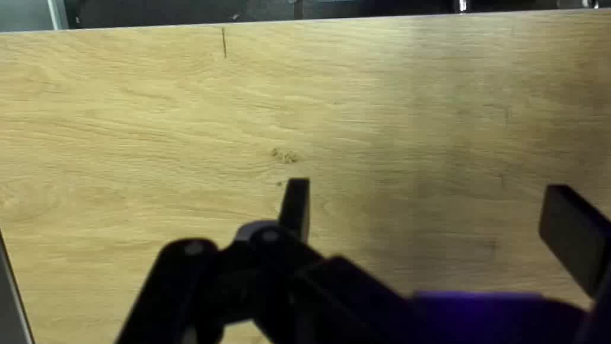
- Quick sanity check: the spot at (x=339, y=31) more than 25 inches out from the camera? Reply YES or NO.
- NO
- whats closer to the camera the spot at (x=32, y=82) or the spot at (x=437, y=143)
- the spot at (x=437, y=143)
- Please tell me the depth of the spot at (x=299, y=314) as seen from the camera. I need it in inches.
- approx. 3.9 inches
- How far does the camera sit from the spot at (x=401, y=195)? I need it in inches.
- approx. 15.1 inches
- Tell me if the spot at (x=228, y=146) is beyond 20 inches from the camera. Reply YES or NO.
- NO
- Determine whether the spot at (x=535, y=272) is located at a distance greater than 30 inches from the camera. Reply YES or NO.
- NO
